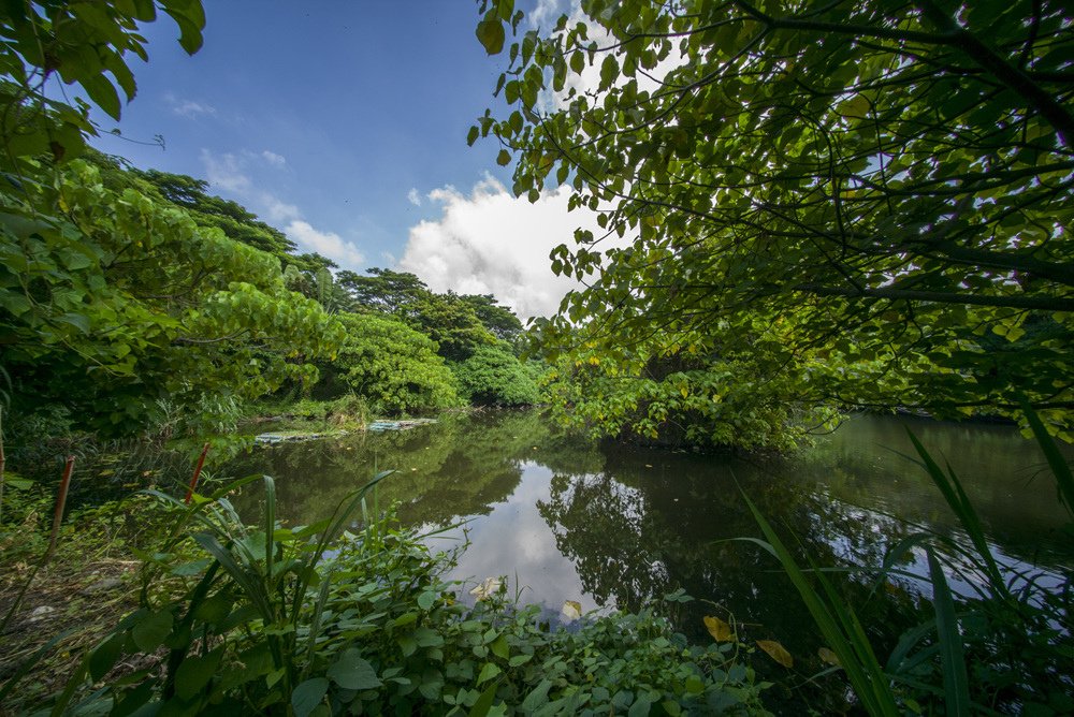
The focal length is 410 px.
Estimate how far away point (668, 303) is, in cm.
308.0
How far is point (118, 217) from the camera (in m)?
3.721
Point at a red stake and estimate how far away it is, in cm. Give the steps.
Position in the image: (60, 505)
Edge pixels: (46, 559), (71, 455)
Apparent span = √((71 - 46)² + (559 - 455)²) = 107 px
Physical span ≈ 70.0 cm
Depth = focal length · physical span / apparent span = 410 · 70.0 / 107 = 268.2 cm
